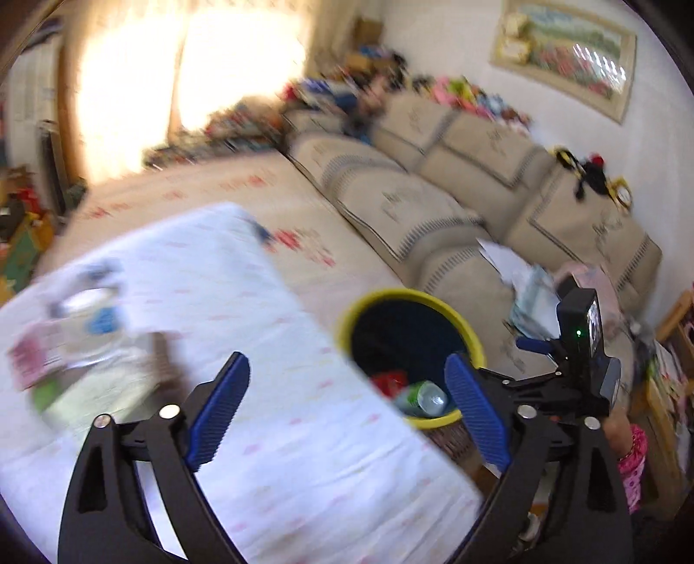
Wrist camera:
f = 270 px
Query: Quick one: depth of the point at (427, 98)? Reply in plain English.
Result: Somewhere near 5 feet.
Query: Need depth of the point at (367, 105) from the camera. Reply in plain English.
Result: 6 feet.
Query: Estimate how far from the lens the point at (196, 155) is. Reply in plain English.
Result: Estimated at 6 feet.
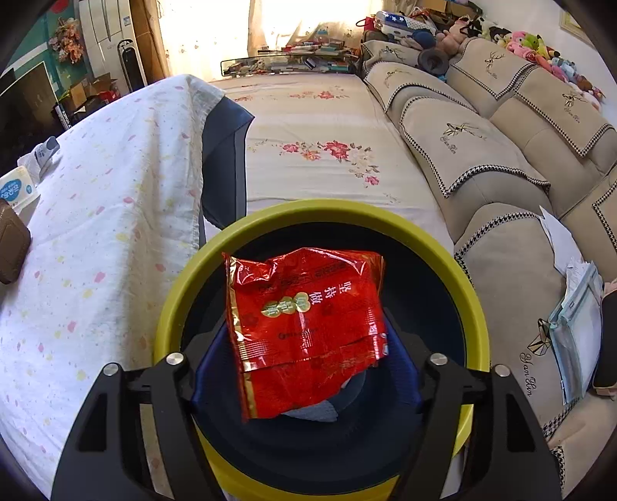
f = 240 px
Query: Quick one: depth of the point at (242, 116)? Reply in plain English.
Result: Somewhere near 1 foot.
Query: Need depth of the point at (334, 115) from the camera. Reply in plain English.
Result: 4 feet.
Query: Estimate how far from the lens the point at (216, 134) is. Reply in plain English.
Result: Estimated at 1 foot.
